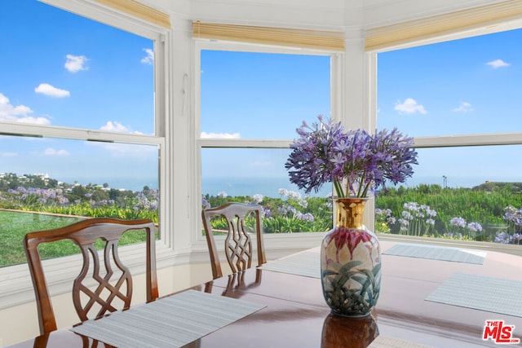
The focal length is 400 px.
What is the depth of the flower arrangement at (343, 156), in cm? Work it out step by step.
Edges: (290, 152), (414, 173)
Real size ≈ 33.4 cm
Size in the image = √((414 - 290)² + (173 - 152)²) = 126 px
Depth = focal length × real size / size in the image = 400 × 33.4 / 126 = 106.0 cm
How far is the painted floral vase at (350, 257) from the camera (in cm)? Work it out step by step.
Edges: (351, 197), (350, 316)
Real size ≈ 32.7 cm
Size in the image = √((351 - 350)² + (316 - 197)²) = 119 px
Depth = focal length × real size / size in the image = 400 × 32.7 / 119 = 109.9 cm
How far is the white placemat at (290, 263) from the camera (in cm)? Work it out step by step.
Edges: (260, 267), (320, 275)
Real size ≈ 25.7 cm
Size in the image = √((320 - 260)² + (275 - 267)²) = 61 px
Depth = focal length × real size / size in the image = 400 × 25.7 / 61 = 168.5 cm
